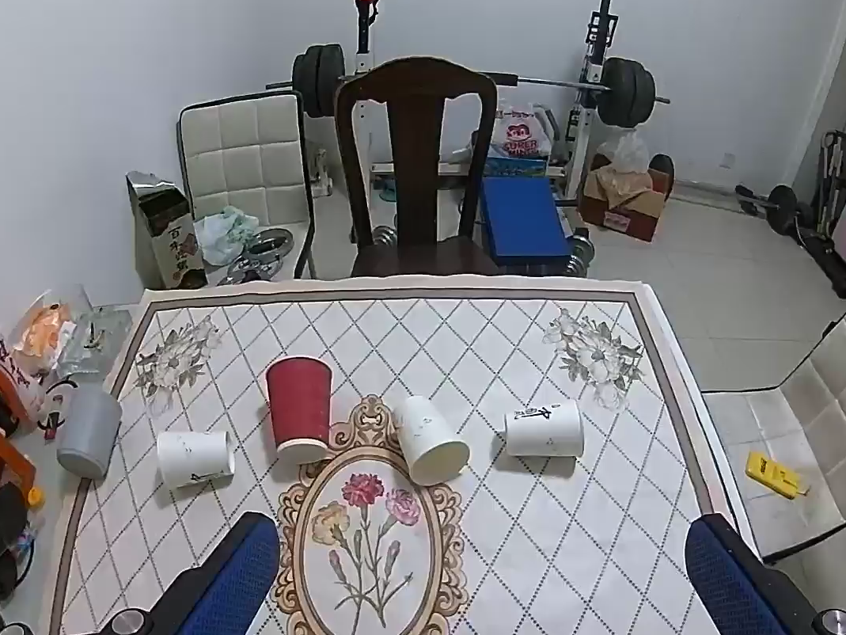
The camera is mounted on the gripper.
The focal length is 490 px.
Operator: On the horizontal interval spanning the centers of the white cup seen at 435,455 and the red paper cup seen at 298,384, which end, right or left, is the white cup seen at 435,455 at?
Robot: Right
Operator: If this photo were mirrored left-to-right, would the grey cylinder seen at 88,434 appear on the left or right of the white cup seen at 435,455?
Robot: Right
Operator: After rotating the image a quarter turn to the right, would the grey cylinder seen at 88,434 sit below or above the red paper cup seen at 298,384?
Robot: Above
